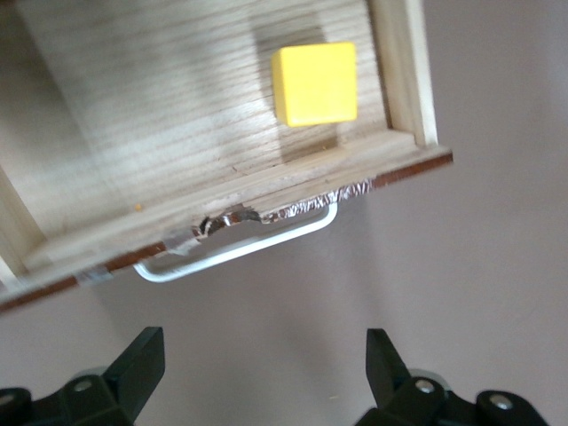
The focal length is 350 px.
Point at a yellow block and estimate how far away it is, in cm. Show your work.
Position in the image: (314, 75)
Edges: (312, 44), (319, 124)
Apparent size = √((319 − 312)² + (124 − 44)²) = 80 px
True size ≈ 4.9 cm
Depth = focal length × true size ÷ apparent size = 350 × 4.9 ÷ 80 = 21.4 cm
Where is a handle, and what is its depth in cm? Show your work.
Position in the image: (217, 256)
Edges: (141, 275), (334, 217)
Apparent size = √((334 − 141)² + (275 − 217)²) = 202 px
True size ≈ 16.2 cm
Depth = focal length × true size ÷ apparent size = 350 × 16.2 ÷ 202 = 28.1 cm
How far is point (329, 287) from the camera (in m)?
0.46
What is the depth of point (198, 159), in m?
0.27
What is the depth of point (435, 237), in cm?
46.3
